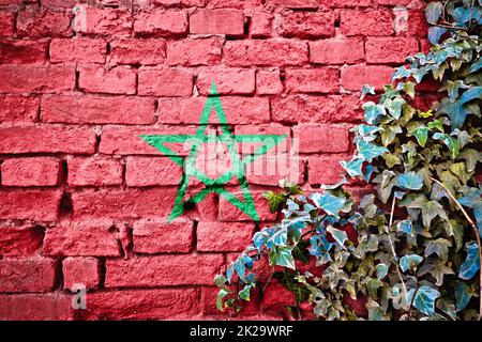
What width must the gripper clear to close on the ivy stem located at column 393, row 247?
0.2 in.
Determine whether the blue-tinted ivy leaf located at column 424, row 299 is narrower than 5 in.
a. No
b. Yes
b
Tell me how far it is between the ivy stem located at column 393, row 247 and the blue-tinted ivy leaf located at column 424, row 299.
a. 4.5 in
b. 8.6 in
a
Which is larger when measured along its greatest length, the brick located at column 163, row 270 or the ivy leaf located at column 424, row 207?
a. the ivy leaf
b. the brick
b
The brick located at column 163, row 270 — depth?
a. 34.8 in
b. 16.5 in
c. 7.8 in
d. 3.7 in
a
